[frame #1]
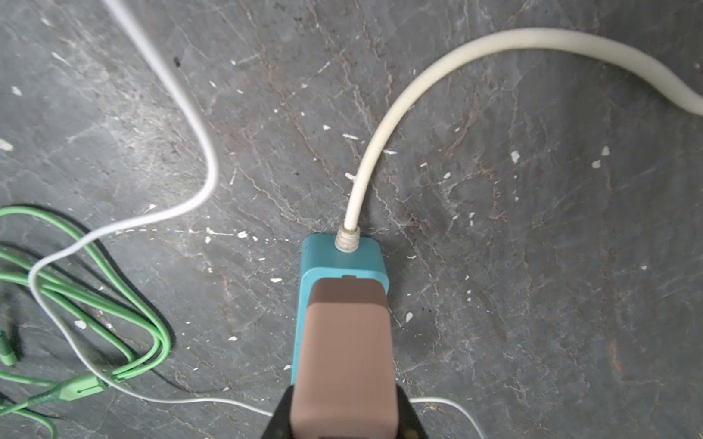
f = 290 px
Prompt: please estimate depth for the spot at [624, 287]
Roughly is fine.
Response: 9in

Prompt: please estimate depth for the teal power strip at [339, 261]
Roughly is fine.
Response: 6in

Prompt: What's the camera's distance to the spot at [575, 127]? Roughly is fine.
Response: 6in

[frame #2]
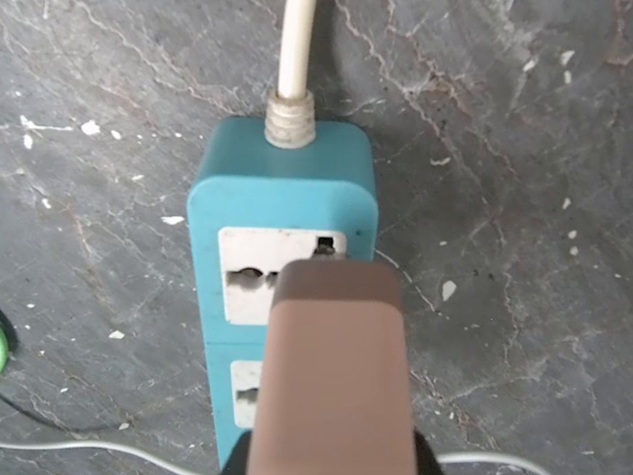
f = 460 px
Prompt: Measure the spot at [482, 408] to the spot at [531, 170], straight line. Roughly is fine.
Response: 5in

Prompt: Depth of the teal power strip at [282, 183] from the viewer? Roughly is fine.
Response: 4in

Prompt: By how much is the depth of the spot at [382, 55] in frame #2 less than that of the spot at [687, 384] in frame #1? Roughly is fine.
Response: 7in

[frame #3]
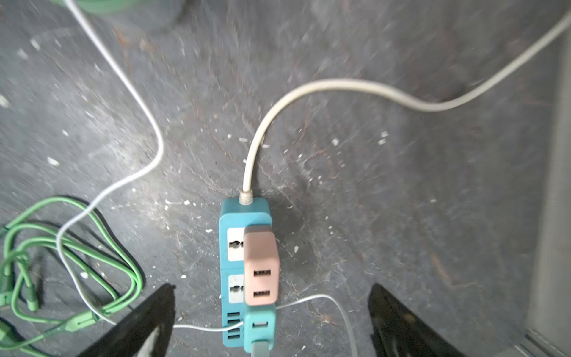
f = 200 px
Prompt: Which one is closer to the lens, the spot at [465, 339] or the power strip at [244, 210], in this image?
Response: the power strip at [244, 210]

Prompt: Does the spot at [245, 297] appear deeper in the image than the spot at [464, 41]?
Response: no

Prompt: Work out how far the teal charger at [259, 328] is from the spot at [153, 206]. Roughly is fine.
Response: 6in

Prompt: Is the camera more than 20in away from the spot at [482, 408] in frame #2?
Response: no

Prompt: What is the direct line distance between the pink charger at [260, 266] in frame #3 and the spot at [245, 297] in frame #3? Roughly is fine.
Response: 1in

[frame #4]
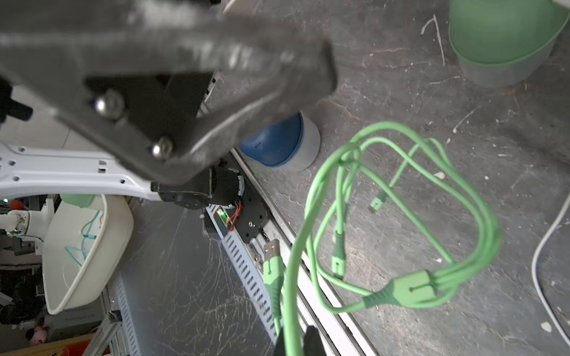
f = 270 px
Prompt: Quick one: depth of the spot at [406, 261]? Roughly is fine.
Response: 12in

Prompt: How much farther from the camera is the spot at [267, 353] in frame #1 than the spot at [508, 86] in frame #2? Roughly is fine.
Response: 4in

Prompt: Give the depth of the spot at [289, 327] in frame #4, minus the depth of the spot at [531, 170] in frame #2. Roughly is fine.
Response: -3in

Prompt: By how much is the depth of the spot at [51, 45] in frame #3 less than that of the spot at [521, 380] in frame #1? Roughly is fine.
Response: 5in

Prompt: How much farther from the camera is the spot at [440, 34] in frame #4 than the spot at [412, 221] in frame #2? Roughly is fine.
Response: 7in

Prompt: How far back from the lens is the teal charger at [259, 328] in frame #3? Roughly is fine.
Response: 6in

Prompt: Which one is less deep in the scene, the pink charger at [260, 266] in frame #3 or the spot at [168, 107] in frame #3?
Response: the pink charger at [260, 266] in frame #3

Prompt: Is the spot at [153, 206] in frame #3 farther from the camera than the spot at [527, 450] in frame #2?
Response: no

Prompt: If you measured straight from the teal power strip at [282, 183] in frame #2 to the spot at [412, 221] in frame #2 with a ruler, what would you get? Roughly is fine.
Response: 2in

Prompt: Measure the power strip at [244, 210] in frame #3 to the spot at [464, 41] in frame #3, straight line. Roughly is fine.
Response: 10in

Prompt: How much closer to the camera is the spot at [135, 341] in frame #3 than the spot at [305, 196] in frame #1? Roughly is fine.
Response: 4in

